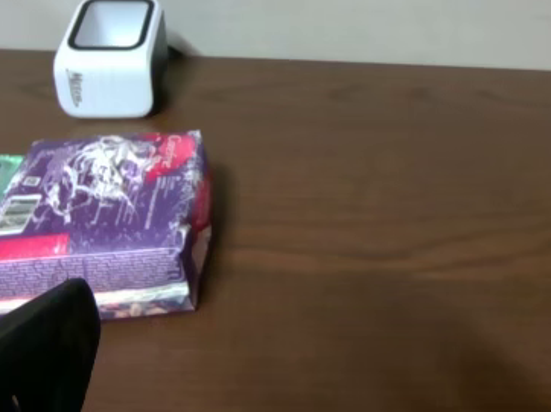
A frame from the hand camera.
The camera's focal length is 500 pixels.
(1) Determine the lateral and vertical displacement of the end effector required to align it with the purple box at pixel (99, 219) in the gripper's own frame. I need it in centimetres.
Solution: Left by 12.9 centimetres, down by 8.2 centimetres
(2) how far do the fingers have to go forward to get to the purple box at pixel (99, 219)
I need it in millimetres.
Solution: 153 millimetres
